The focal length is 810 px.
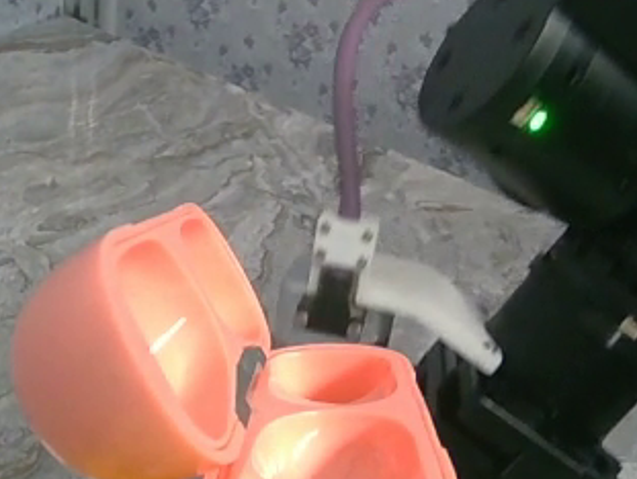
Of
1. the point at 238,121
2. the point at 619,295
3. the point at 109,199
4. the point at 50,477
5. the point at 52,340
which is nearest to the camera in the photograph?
the point at 52,340

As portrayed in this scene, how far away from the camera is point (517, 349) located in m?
0.270

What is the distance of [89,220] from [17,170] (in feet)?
0.253

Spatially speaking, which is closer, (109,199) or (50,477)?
(50,477)

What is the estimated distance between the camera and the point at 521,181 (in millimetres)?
235

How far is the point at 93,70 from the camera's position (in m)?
0.727

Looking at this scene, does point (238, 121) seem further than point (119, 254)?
Yes

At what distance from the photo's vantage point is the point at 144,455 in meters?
0.062

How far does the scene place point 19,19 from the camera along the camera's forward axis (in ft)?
2.604

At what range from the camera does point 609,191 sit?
0.233m

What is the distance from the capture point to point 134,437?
61mm

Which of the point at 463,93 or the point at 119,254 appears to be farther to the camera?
the point at 463,93

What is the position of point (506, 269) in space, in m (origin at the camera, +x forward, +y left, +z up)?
(0.604, -0.141, -0.022)

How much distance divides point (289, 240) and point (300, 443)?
0.510 meters

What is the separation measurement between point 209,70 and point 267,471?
0.809m

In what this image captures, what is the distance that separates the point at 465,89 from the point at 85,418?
0.188 m

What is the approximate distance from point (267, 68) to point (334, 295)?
0.581 m

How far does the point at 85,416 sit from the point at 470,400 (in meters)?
0.197

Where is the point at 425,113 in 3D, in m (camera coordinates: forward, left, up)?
(0.247, -0.033, 0.038)

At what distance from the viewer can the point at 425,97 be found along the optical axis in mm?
253

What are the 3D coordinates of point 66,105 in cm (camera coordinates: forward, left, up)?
(66.8, 20.9, 11.1)

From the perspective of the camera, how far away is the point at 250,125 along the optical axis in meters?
0.699

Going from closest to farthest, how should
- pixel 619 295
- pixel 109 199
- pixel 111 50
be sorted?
pixel 619 295 → pixel 109 199 → pixel 111 50
